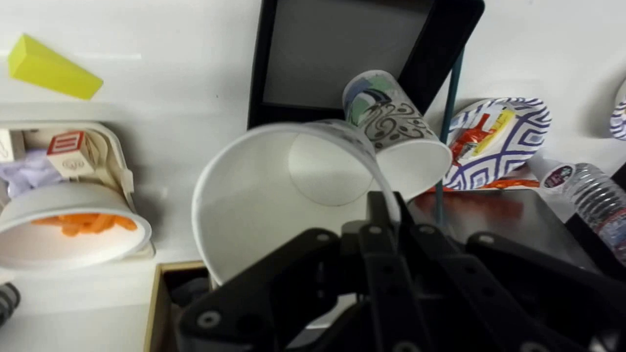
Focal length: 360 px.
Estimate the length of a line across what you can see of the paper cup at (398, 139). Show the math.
Physical size ≈ 13.5 cm
Opposite edges: (351, 79), (433, 185)
Size in pixels = √((433 - 351)² + (185 - 79)²) = 134 px
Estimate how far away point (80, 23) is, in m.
0.29
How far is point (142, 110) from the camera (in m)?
0.36
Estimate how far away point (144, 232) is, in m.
0.41
